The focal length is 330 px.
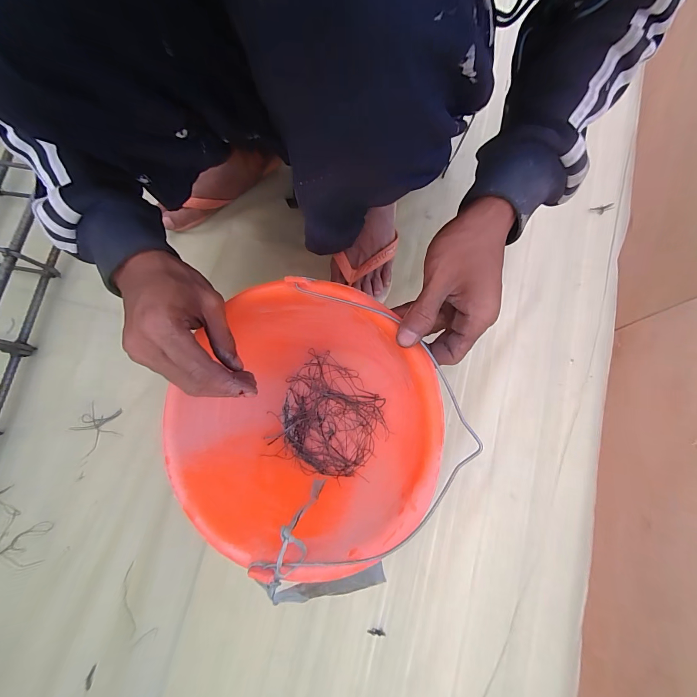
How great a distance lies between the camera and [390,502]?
0.267m

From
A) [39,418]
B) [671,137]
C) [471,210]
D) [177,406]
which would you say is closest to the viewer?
[471,210]

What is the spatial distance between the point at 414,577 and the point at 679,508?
1.104 ft

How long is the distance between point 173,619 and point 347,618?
0.216 metres

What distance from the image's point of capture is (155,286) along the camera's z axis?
0.734 ft

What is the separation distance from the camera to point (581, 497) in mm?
419

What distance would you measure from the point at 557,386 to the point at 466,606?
304 millimetres

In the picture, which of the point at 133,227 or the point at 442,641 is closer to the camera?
the point at 133,227

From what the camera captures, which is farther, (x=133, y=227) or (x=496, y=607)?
(x=496, y=607)

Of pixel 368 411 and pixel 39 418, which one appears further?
pixel 39 418

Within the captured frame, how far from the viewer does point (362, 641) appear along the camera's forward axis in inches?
15.48

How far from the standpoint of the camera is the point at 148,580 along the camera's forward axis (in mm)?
416

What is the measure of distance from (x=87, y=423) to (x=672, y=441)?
0.808m

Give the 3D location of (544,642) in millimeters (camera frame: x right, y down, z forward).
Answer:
(230, 345, 385)

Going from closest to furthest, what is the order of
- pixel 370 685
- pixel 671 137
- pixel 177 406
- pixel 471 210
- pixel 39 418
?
pixel 471 210, pixel 177 406, pixel 370 685, pixel 39 418, pixel 671 137

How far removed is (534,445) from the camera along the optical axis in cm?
43.1

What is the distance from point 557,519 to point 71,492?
64.3cm

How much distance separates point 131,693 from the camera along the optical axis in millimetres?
387

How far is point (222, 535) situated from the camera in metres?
0.271

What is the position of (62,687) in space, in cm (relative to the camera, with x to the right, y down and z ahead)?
(-33.7, 39.9, 38.6)

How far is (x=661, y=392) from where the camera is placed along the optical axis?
47.8 cm

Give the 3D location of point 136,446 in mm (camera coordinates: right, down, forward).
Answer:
(-298, 137, 462)

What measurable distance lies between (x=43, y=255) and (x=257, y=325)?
1.315ft
